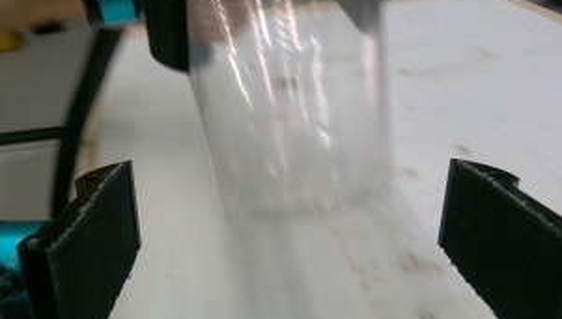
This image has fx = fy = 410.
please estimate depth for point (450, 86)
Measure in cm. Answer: Somewhere near 37 cm.
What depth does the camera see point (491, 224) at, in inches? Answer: Approximately 3 in.
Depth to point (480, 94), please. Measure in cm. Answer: The camera is 36 cm from point (480, 94).
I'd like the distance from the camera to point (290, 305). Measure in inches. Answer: Maybe 8 in.
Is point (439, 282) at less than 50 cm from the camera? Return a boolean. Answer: True
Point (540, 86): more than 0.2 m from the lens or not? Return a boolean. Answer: True
